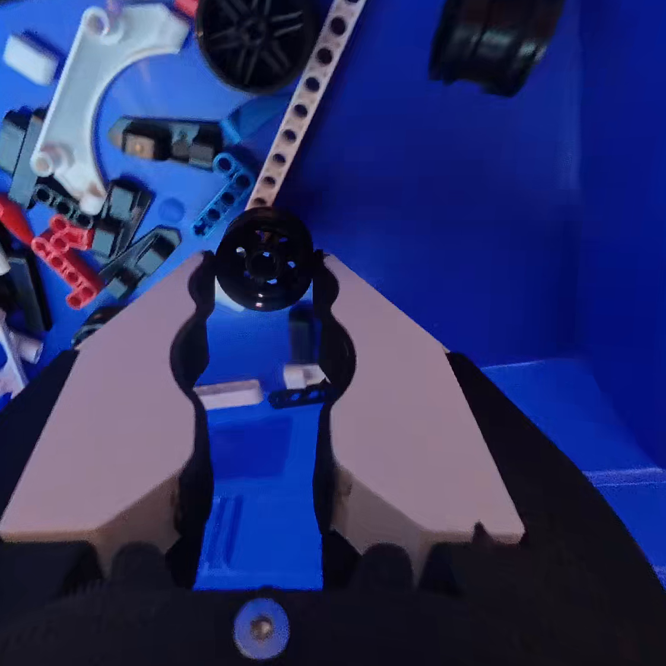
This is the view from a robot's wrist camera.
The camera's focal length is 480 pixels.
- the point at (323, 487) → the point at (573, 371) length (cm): 14
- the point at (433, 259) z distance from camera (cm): 17
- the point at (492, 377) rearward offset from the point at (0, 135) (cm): 5
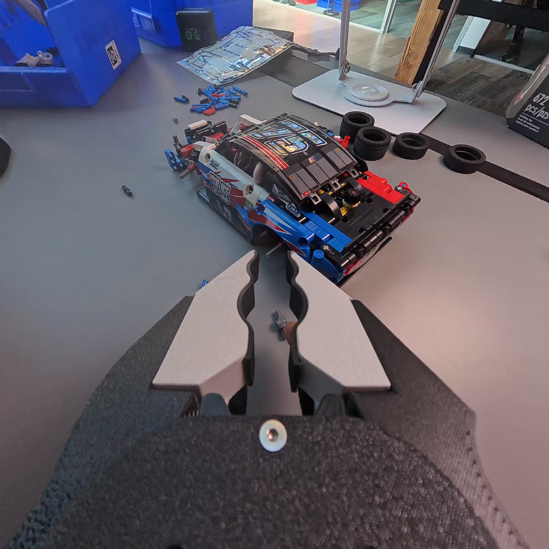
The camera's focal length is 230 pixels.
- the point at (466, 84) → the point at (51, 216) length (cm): 325
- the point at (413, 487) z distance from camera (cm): 4
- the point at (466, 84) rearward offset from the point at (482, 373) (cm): 197
